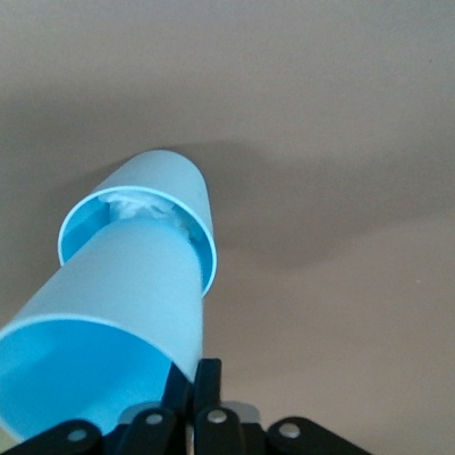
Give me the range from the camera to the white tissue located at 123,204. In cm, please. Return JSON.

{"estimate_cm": 20.9}

